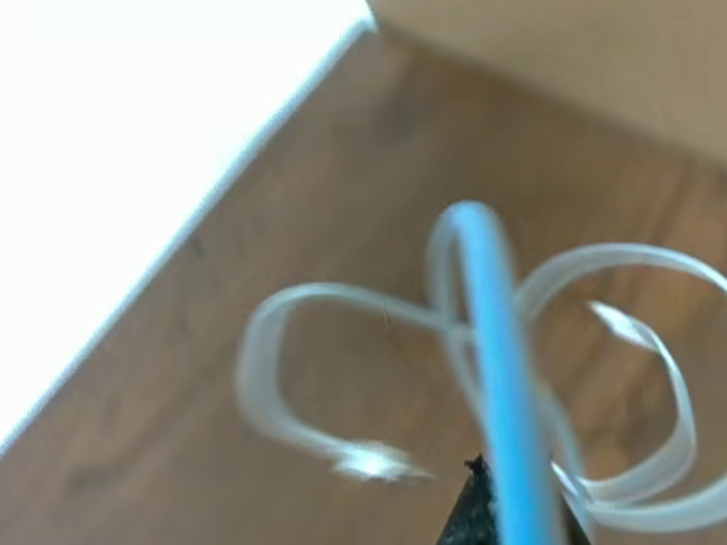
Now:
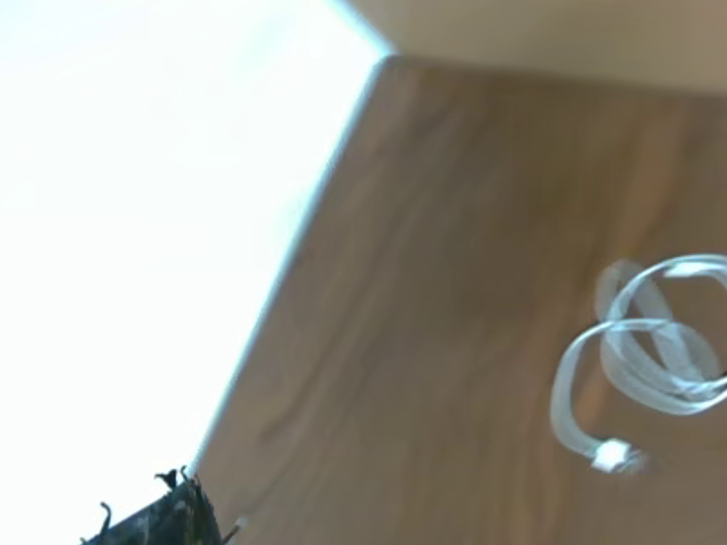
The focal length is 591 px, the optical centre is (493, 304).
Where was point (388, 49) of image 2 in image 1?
[369, 9]
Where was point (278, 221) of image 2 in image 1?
[168, 192]
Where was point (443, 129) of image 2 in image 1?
[421, 131]
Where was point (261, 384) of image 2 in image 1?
[89, 409]
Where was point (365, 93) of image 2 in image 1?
[328, 57]
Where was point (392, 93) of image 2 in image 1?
[364, 67]
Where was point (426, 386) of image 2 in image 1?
[325, 474]
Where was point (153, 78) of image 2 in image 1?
out of view
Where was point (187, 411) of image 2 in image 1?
out of view
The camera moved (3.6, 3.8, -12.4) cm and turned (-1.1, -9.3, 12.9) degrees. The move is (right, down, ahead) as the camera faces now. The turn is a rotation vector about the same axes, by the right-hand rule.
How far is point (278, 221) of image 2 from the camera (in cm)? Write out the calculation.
In image 1: (168, 192)
Lens distortion: small
Corrected for the turn = (168, 192) rotated by (1.1, 9.3, -12.9) degrees = (266, 249)
Parallax in y = 249 - 221 = 28 px
Pixels from centre = 249 - 304 = -55 px
Depth = (focal length * move down - pixels from centre * move ahead) / parallax = (591 * 3.8 - (-55) * (-12.4)) / 28 = (2245.8 - 682) / 28 = 1563.8 / 28 = 55.9 cm
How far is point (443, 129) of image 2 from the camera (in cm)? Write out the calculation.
In image 1: (421, 131)
Lens distortion: small
Corrected for the turn = (421, 131) rotated by (1.1, 9.3, -12.9) degrees = (479, 130)
Parallax in x = 479 - 443 = 36 px
Pixels from centre = 479 - 493 = -14 px
Depth = (focal length * move right - pixels from centre * move ahead) / parallax = (591 * 3.6 - (-14) * (-12.4)) / 36 = (2127.6 - 173.6) / 36 = 1954 / 36 = 54.3 cm
